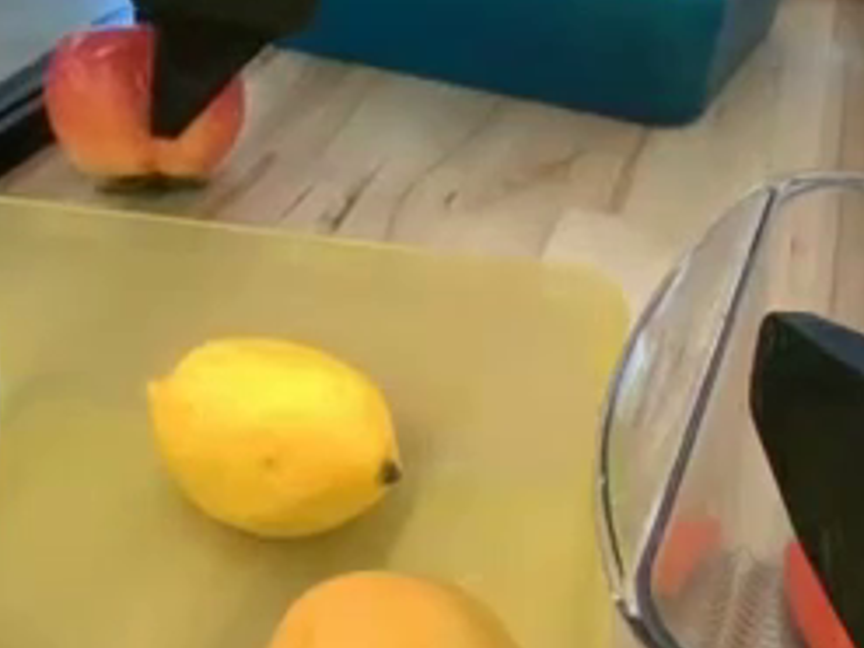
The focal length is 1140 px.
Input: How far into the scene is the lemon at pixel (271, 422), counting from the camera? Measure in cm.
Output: 27.4 cm
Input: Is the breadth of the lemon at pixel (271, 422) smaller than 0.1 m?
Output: yes
